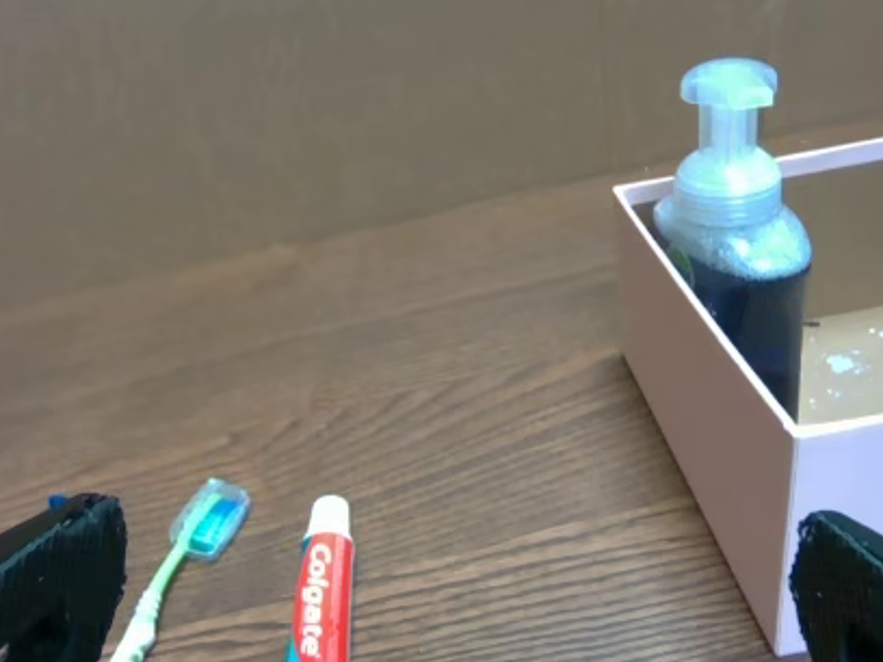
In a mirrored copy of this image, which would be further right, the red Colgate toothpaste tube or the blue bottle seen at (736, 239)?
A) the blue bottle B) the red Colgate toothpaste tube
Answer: B
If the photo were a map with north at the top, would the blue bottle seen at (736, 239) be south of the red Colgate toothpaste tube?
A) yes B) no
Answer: B
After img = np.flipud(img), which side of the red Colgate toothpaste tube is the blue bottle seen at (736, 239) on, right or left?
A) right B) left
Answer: A
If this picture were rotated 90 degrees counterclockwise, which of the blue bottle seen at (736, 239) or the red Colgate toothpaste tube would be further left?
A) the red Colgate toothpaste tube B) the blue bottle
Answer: B
